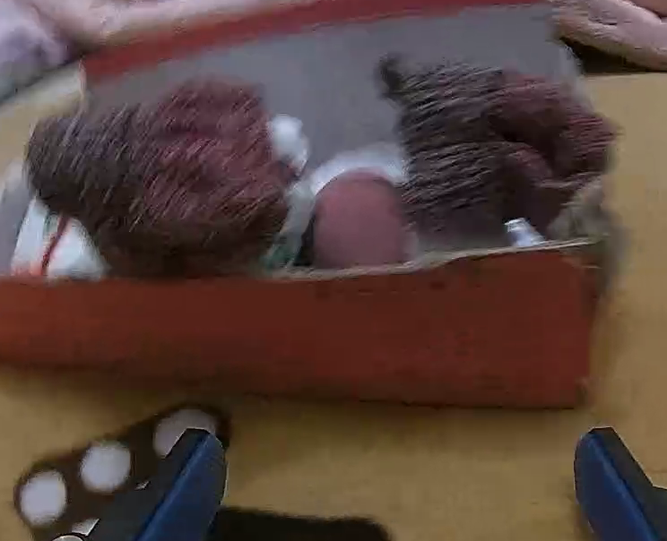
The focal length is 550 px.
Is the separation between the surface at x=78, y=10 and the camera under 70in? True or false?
true
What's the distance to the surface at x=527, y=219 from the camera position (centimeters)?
13.6cm
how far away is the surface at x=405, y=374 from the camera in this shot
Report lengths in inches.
5.6in
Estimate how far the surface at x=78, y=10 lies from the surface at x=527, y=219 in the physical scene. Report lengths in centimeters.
123.6cm
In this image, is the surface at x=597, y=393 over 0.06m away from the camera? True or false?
true
